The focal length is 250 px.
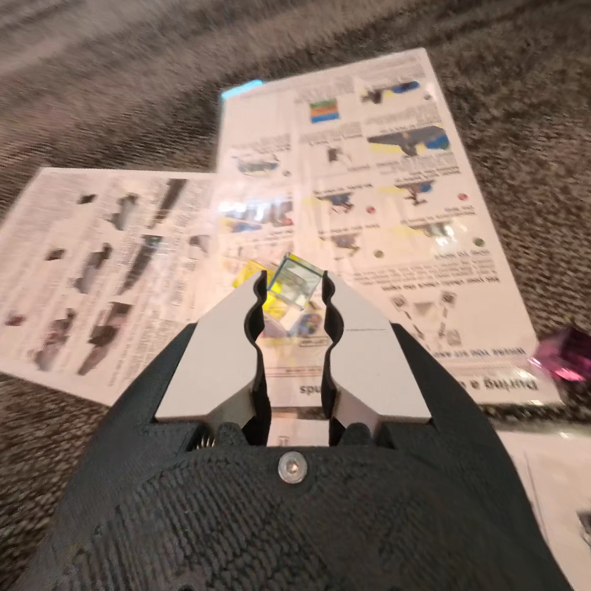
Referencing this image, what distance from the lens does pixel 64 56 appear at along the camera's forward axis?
513 millimetres

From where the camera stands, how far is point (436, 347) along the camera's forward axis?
7.93 inches

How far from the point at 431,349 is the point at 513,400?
6.1 centimetres

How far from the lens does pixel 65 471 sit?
0.219 m

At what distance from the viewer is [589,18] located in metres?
0.299

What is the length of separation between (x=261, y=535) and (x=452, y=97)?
42.0cm

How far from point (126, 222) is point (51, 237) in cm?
11.1

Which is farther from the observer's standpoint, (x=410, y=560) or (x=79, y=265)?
(x=79, y=265)

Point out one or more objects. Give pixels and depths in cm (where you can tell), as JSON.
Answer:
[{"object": "small pale-blue see-through cube", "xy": [292, 286]}, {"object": "yellow cube", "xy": [245, 275]}, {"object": "purple cube", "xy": [564, 358], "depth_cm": 16.5}]

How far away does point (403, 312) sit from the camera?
21.6 cm

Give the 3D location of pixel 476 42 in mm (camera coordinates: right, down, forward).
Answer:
(232, -325, 318)

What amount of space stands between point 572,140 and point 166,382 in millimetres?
400

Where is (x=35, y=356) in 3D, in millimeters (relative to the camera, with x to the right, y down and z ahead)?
(-278, 66, 265)

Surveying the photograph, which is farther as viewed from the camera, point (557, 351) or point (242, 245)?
point (242, 245)

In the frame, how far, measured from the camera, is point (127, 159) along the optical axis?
35.8 cm

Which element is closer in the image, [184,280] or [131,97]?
[184,280]

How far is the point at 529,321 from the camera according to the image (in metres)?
0.197

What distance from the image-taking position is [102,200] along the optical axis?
13.19 inches
